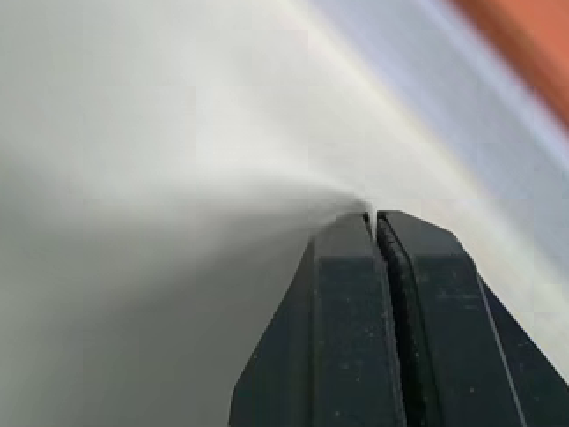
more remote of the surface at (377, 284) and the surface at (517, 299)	the surface at (517, 299)
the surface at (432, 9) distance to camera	9.7 centimeters
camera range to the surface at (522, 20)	10.2 centimeters
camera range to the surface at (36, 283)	8.4 centimeters
